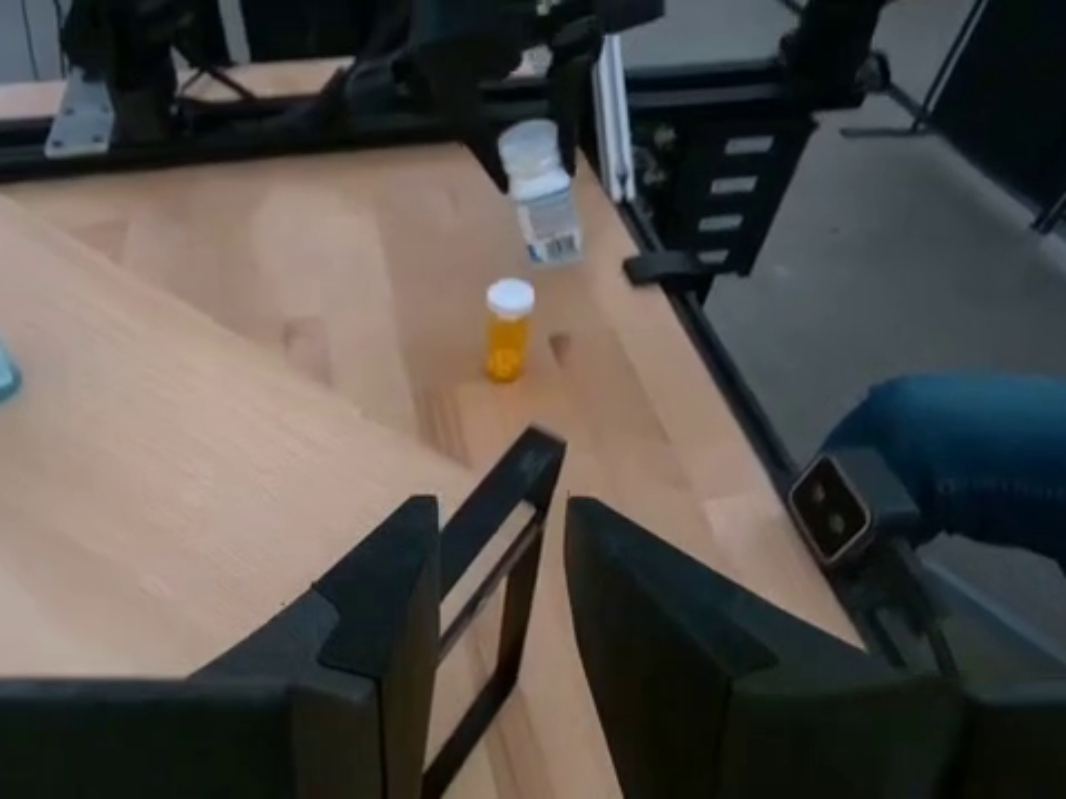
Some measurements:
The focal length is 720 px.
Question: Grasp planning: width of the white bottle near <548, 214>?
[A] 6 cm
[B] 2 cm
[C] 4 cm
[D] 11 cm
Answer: C

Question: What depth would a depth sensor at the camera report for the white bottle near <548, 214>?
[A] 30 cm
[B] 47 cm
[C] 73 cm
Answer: B

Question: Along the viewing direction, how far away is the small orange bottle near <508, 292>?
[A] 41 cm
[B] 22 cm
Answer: A

